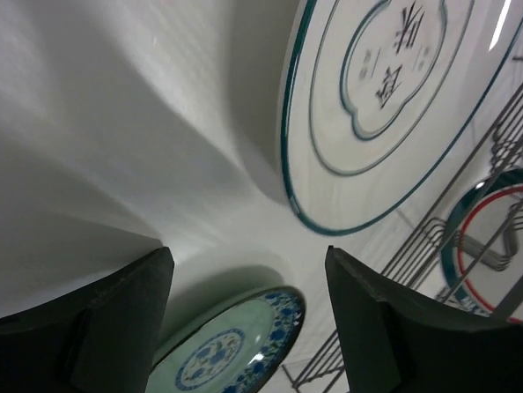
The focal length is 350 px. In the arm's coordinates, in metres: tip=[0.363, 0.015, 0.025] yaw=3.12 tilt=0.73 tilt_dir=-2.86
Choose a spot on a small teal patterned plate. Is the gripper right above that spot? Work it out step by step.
Small teal patterned plate: at (214, 370)
Where the gripper would land: (213, 227)
Offset right in the picture ≈ -0.011 m
Offset up in the picture ≈ -0.130 m
Picture right, in the arm's axes = (cos(yaw), sin(yaw)) = (cos(3.12), sin(3.12)) = (-1.000, 0.022)
Picture up, in the arm's axes = (-sin(yaw), cos(yaw)) = (-0.022, -1.000)
Move = offset right × picture right + offset up × picture up = -0.011 × (-1.000, 0.022) + (-0.130) × (-0.022, -1.000) = (0.014, 0.130) m
New position = tip + move = (0.363, 0.015) + (0.014, 0.130) = (0.377, 0.145) m
Length of the move = √(0.014² + 0.130²) = 0.131 m
Lined up (within 0.02 m)? 0.131 ≥ 0.02, so no
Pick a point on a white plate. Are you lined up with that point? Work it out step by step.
White plate: at (387, 78)
Where the gripper would land: (213, 227)
Offset right in the picture ≈ 0.112 m
Offset up in the picture ≈ 0.048 m
Picture right, in the arm's axes = (cos(yaw), sin(yaw)) = (cos(3.12), sin(3.12)) = (-1.000, 0.022)
Picture up, in the arm's axes = (-sin(yaw), cos(yaw)) = (-0.022, -1.000)
Move = offset right × picture right + offset up × picture up = 0.112 × (-1.000, 0.022) + 0.048 × (-0.022, -1.000) = (-0.113, -0.046) m
New position = tip + move = (0.363, 0.015) + (-0.113, -0.046) = (0.250, -0.031) m
Length of the move = √((-0.113)² + (-0.046)²) = 0.122 m
Lined up (within 0.02 m)? 0.122 ≥ 0.02, so no
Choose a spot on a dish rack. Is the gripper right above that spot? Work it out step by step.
Dish rack: at (507, 140)
Where the gripper would land: (213, 227)
Offset right in the picture ≈ 0.389 m
Offset up in the picture ≈ -0.075 m, after correcting for the viewing angle (in raw pixels, the point is above the landing spot)
Picture right, in the arm's axes = (cos(yaw), sin(yaw)) = (cos(3.12), sin(3.12)) = (-1.000, 0.022)
Picture up, in the arm's axes = (-sin(yaw), cos(yaw)) = (-0.022, -1.000)
Move = offset right × picture right + offset up × picture up = 0.389 × (-1.000, 0.022) + (-0.075) × (-0.022, -1.000) = (-0.387, 0.084) m
New position = tip + move = (0.363, 0.015) + (-0.387, 0.084) = (-0.024, 0.099) m
Length of the move = √((-0.387)² + 0.084²) = 0.396 m
Lined up (within 0.02 m)? 0.396 ≥ 0.02, so no
